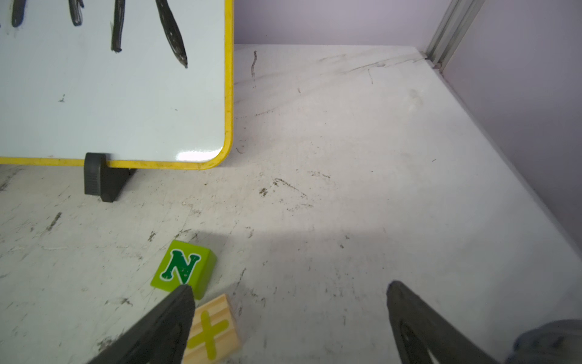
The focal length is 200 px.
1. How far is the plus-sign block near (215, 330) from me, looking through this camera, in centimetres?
Approximately 12.0 centimetres.
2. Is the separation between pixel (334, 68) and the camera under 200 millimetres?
No.
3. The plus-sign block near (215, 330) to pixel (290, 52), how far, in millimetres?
Approximately 350 millimetres.
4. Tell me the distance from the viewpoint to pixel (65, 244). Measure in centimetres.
Approximately 15.9 centimetres.
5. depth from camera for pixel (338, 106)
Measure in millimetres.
Approximately 262 millimetres.
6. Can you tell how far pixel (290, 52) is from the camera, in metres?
Approximately 0.332 metres.
